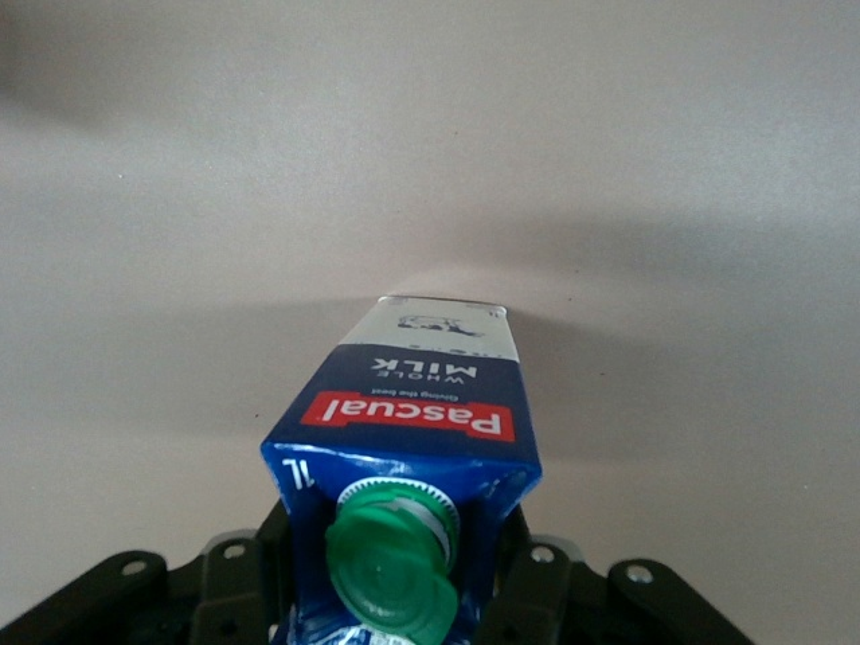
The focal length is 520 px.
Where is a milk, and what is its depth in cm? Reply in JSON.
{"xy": [418, 390], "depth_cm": 15.1}
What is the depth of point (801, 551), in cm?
34.0
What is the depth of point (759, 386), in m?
0.313
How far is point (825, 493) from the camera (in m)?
0.329
